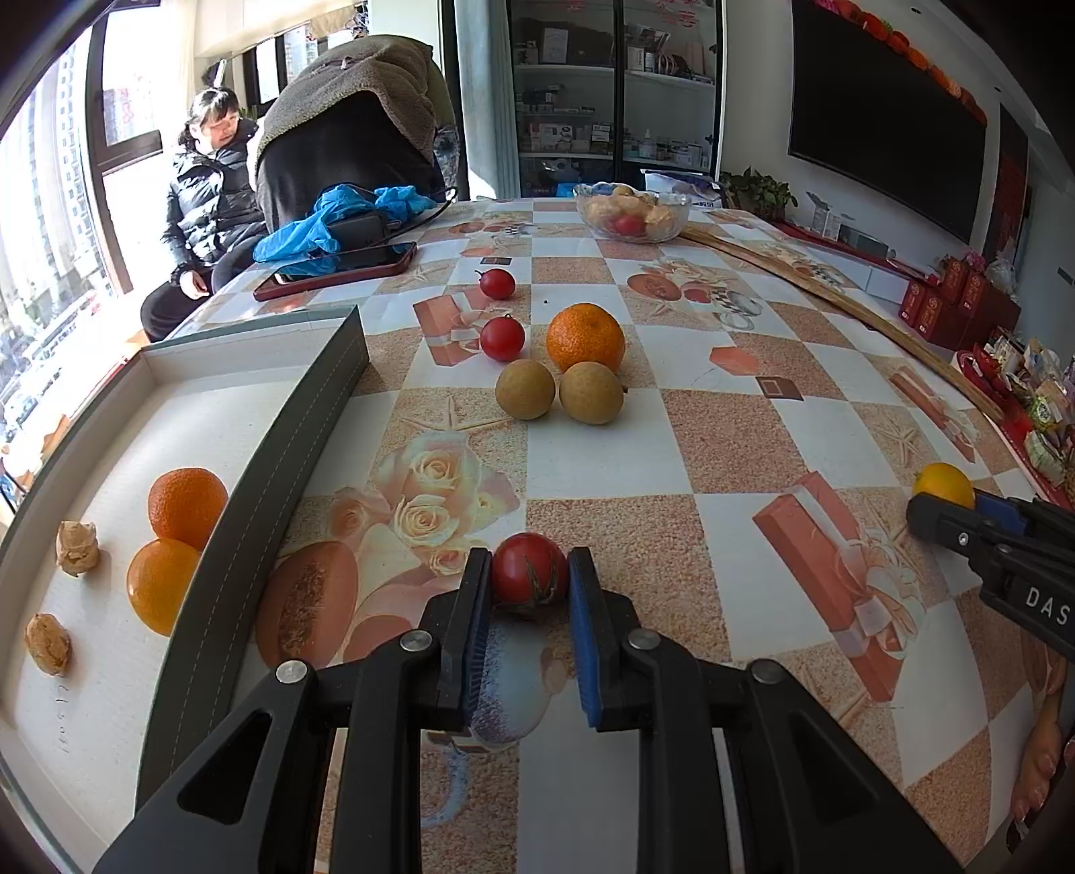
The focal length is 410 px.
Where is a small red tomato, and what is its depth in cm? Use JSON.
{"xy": [528, 563], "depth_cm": 10.6}
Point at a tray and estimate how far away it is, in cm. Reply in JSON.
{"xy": [248, 405], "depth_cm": 19.2}
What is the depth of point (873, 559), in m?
0.119
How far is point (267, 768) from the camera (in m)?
0.039
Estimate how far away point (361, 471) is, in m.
0.158
